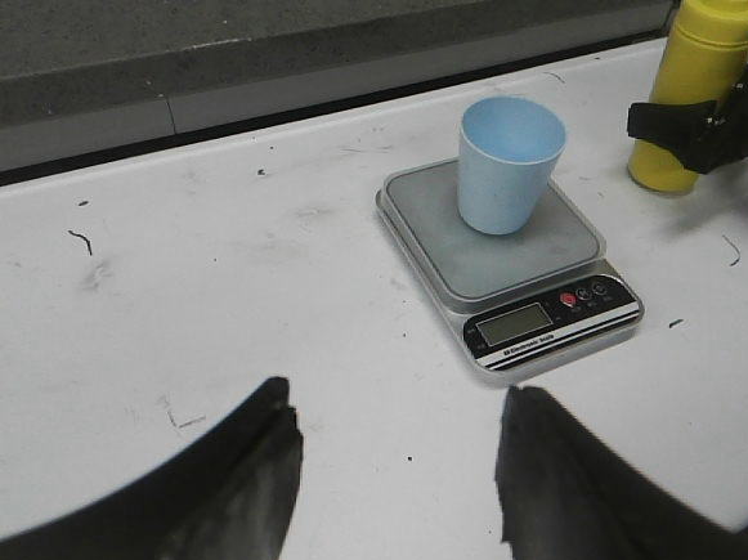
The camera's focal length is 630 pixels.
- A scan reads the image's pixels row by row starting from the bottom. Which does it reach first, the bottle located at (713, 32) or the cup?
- The cup
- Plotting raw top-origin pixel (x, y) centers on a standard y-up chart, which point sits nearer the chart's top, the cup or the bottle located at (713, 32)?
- The cup
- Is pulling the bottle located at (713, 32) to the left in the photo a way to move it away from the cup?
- No
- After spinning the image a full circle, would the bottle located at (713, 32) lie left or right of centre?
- Right
